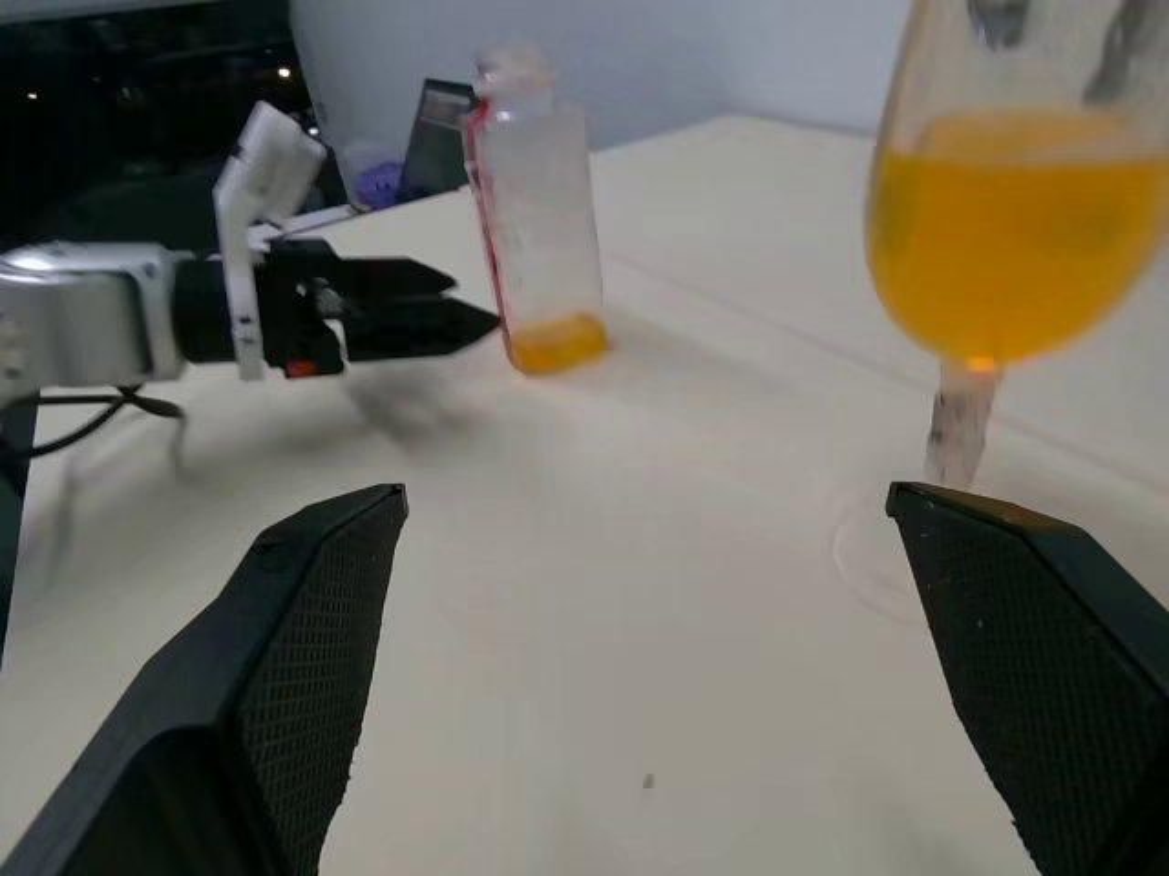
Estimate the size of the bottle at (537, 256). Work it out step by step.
Real span ≈ 15.8 cm
Endpoints: (516, 47), (550, 372)
Span in the image = sqrt((550 - 516)^2 + (372 - 47)^2) = 327 px
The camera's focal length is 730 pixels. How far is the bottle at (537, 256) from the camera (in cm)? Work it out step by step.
Depth = focal length * real span / span in the image = 730 * 15.8 / 327 = 35.3 cm
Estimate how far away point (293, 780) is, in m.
0.065
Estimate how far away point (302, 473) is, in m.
0.340
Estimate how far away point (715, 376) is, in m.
0.371
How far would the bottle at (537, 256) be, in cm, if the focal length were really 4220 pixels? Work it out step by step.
Depth = focal length * real span / span in the image = 4220 * 15.8 / 327 = 203.9 cm
